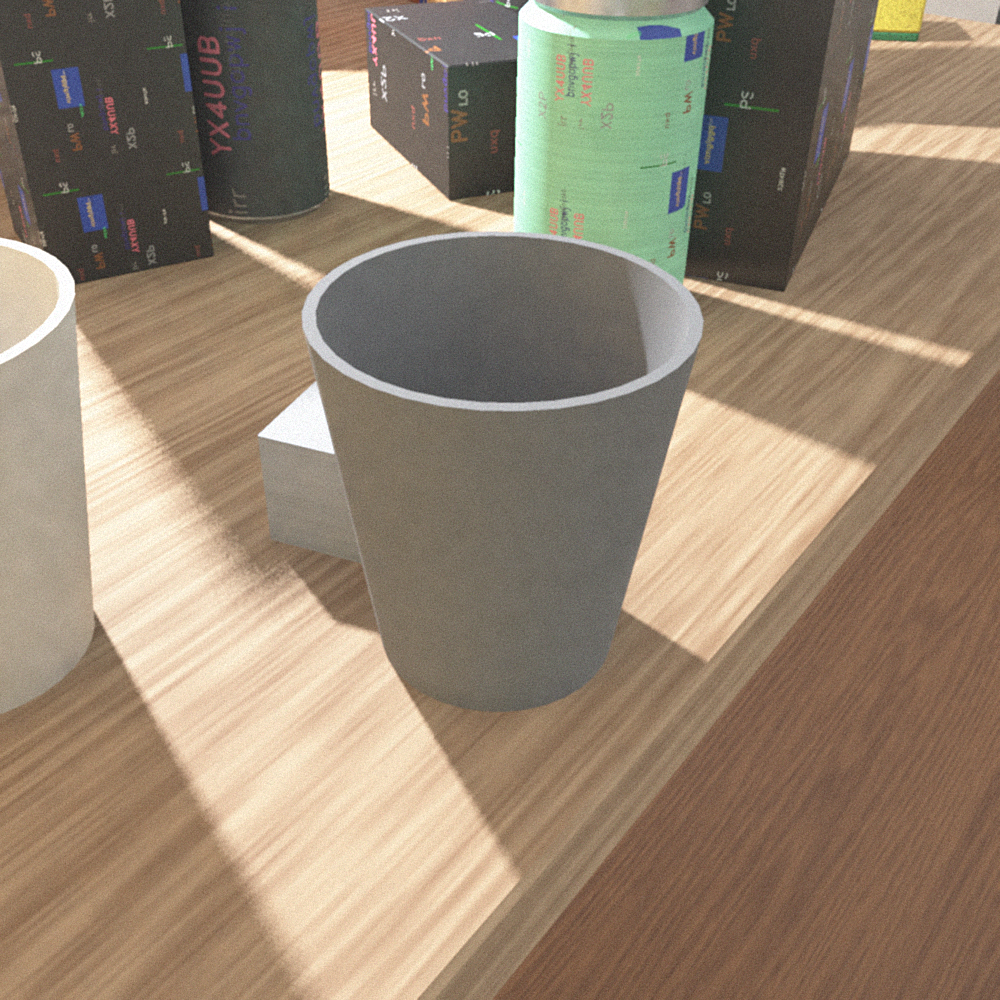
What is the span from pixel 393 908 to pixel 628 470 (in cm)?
10.5

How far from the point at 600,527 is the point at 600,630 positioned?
0.135 feet

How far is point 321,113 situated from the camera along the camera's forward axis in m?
0.537

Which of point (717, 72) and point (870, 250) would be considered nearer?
point (717, 72)

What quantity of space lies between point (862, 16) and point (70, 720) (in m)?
0.462

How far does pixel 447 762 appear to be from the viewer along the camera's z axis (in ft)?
0.901

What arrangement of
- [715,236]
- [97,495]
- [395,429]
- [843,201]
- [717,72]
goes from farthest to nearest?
[843,201] > [715,236] > [717,72] > [97,495] > [395,429]

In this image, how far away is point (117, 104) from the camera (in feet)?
1.501

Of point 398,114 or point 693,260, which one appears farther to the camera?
point 398,114

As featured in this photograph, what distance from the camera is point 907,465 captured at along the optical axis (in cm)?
41.3

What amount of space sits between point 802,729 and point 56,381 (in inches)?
51.05

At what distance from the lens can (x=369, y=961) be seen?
23.1 cm

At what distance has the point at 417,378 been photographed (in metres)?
0.302

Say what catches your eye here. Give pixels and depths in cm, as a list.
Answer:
- cup [499,488]: 23.6 cm

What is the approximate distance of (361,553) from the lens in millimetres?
280

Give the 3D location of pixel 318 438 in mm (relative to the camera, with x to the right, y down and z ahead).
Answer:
(-51, -17, 323)

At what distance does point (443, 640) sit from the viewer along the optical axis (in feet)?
0.896

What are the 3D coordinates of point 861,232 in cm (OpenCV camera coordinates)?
(17.3, -12.8, 54.8)
